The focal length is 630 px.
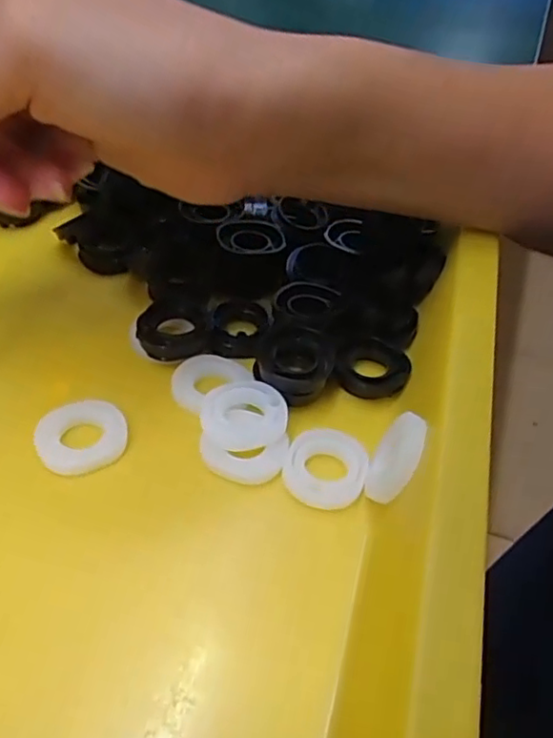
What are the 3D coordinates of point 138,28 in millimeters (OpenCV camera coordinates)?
(-32, -78, 145)

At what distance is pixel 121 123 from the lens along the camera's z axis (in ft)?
0.51

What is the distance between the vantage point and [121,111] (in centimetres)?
15.3

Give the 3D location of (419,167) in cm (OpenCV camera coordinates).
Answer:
(4.6, -6.5, 20.3)

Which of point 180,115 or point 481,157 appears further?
point 481,157

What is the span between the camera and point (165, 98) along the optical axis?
5.93 inches

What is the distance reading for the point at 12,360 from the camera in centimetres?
21.9

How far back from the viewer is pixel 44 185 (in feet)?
0.59

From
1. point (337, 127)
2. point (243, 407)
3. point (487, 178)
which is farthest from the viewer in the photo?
point (487, 178)

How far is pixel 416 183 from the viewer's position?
0.21 m

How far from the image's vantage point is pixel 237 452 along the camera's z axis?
185 mm

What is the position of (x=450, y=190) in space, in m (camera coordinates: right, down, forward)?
(0.059, -0.061, 0.214)

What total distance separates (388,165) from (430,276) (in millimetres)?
56

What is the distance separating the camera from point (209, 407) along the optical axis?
0.19 m

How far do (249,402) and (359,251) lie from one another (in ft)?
0.28

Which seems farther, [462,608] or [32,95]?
[462,608]

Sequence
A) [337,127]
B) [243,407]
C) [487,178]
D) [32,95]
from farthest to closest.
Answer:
[487,178]
[243,407]
[337,127]
[32,95]

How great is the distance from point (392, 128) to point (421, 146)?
1.5 cm

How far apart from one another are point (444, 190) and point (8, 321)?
0.527 feet

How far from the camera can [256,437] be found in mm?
188

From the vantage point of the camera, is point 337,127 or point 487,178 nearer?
point 337,127
